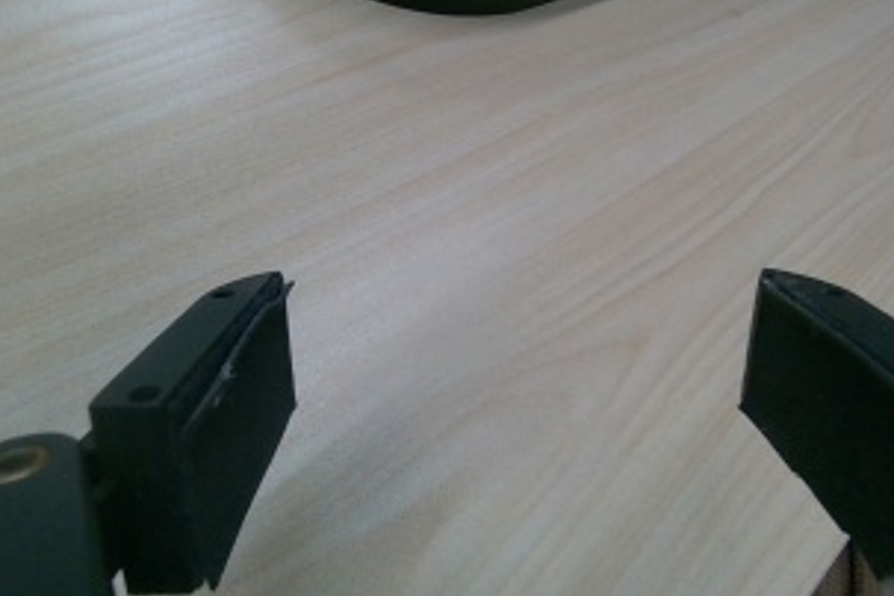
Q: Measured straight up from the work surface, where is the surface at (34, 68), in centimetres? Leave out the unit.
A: 0.0
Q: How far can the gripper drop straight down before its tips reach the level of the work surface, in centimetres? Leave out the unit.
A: 4.8
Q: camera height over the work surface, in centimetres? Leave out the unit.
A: 14.4
